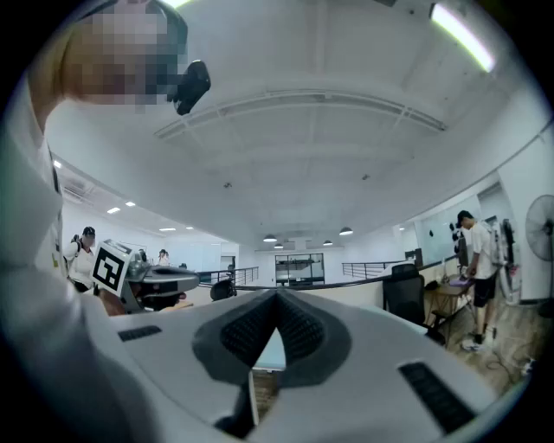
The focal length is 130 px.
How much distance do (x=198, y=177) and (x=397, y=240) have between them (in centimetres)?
654.7

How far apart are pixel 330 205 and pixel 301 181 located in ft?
6.323

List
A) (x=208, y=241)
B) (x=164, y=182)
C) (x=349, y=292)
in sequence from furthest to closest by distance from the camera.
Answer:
(x=208, y=241)
(x=164, y=182)
(x=349, y=292)

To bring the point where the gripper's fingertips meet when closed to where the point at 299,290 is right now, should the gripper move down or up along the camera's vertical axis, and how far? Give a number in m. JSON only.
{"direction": "down", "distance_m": 0.684}

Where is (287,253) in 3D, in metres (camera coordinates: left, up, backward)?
(-0.588, -1.801, -7.745)

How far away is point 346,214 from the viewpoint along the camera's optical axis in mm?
5569

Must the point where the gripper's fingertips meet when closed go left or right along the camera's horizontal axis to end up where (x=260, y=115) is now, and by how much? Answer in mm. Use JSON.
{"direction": "left", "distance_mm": 302}

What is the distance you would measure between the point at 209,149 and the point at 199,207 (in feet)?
5.034

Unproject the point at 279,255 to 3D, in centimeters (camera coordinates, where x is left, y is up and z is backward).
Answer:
(-6.7, -195.1, -771.6)

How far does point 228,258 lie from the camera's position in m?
6.020

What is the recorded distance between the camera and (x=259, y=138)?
2.328 meters

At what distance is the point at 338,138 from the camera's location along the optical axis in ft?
7.518

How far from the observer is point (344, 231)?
15.448 ft

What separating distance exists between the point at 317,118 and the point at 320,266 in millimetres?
7446

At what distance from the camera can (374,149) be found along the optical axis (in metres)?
2.429

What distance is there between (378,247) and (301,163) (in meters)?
4.669

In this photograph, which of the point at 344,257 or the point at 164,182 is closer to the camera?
the point at 164,182

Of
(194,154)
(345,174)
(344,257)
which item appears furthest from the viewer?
(344,257)

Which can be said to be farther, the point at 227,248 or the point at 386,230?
the point at 227,248

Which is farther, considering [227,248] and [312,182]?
[227,248]

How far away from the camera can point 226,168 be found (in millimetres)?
2998

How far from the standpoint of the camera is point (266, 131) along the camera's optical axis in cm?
219.0

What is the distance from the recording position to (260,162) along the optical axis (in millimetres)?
2942

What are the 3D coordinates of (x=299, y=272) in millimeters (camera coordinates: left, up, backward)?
(-1252, -2918, -7482)

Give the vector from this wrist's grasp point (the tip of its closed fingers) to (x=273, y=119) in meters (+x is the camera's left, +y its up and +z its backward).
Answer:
(0.081, 1.891, -1.865)

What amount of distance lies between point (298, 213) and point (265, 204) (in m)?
1.507

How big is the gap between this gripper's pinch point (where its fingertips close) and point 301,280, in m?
8.100
